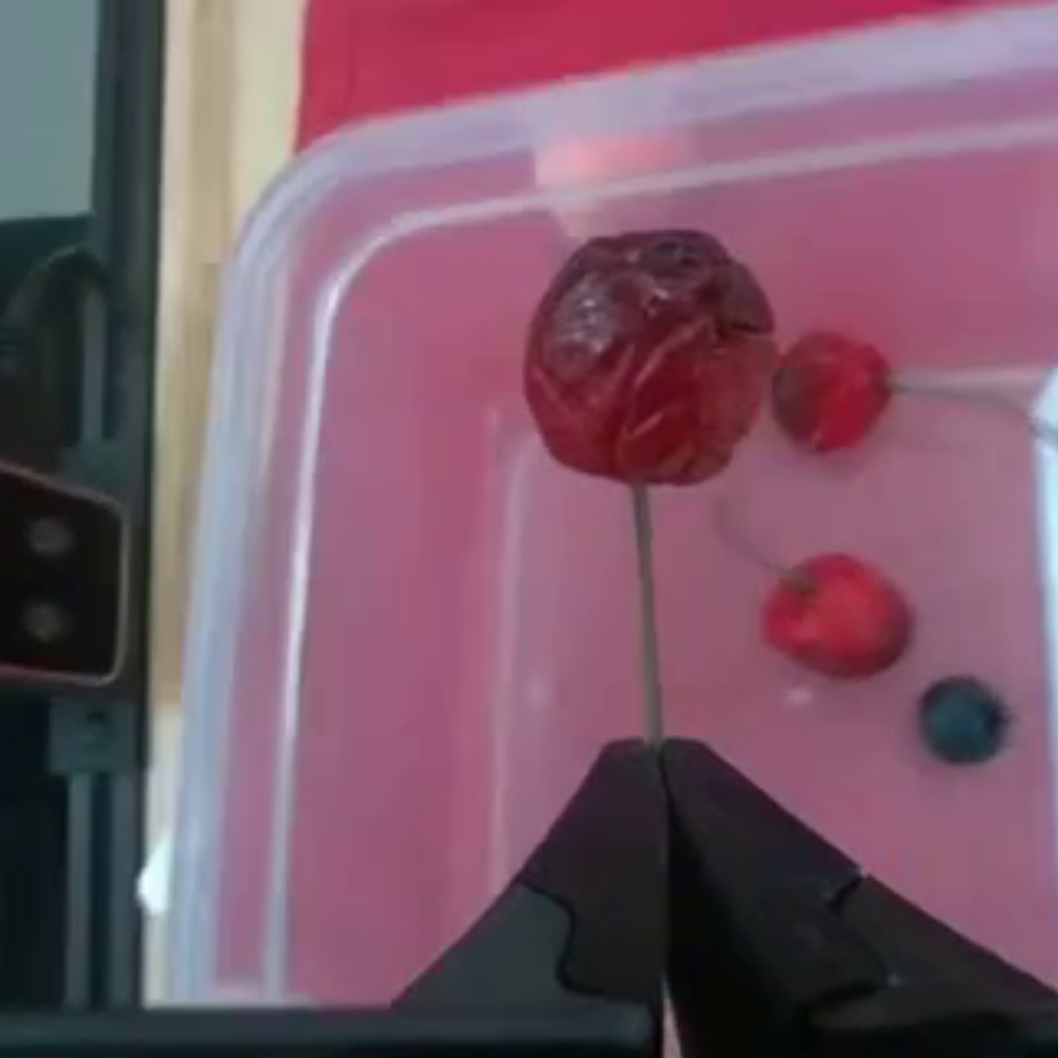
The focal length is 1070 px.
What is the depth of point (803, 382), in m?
0.195
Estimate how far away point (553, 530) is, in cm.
21.9
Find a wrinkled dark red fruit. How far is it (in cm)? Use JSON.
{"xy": [655, 323], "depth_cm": 10.4}
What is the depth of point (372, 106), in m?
0.247
